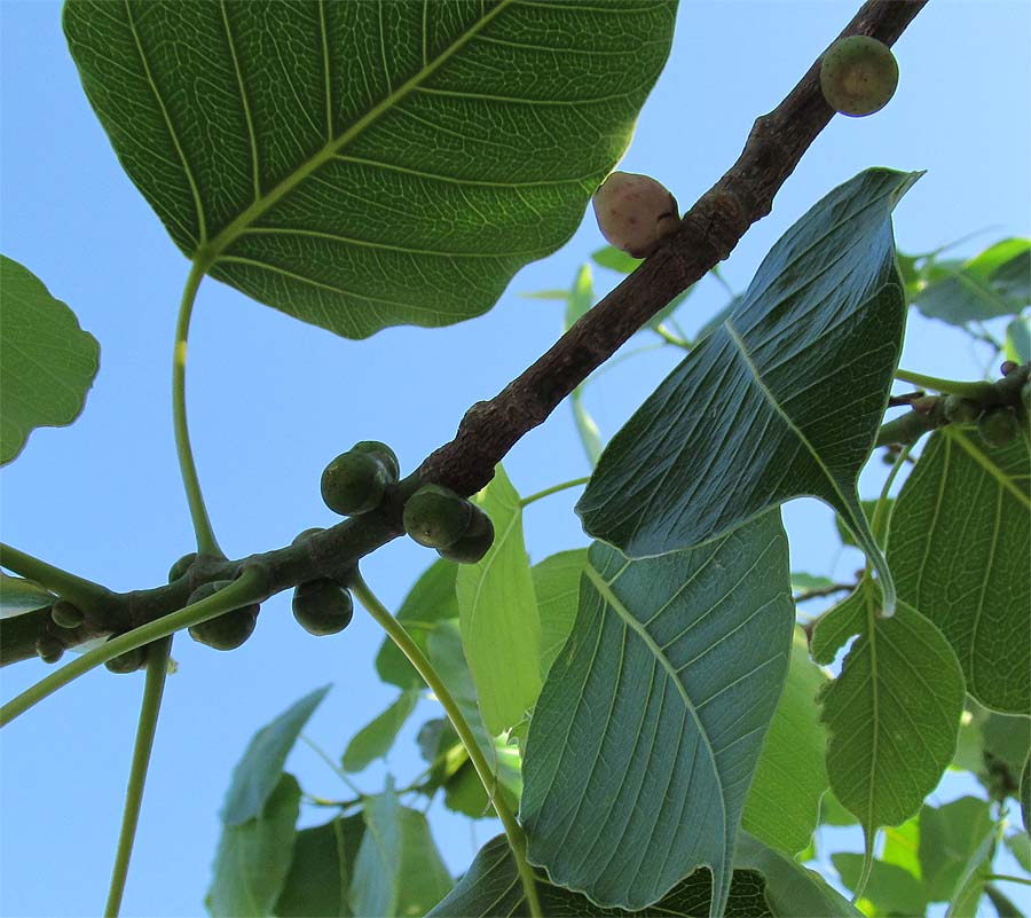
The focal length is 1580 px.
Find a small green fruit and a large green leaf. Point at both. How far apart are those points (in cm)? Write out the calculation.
Small green fruit: at (858, 76), depth ≈ 22.6 cm
Large green leaf: at (769, 392), depth ≈ 20.9 cm
Gap across the image ≈ 4.8 cm
Depth gap = 22.6 - 20.9 = 1.7 cm
Distance = sqrt(gap across the image^2 + depth gap^2) = sqrt(4.8^2 + 1.7^2) = 5.1 cm
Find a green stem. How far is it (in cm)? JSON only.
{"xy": [181, 421], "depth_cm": 26.8}
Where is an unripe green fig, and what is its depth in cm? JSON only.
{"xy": [635, 212], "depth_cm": 24.1}
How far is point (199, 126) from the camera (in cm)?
26.8
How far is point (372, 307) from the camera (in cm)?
29.2
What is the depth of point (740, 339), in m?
0.223
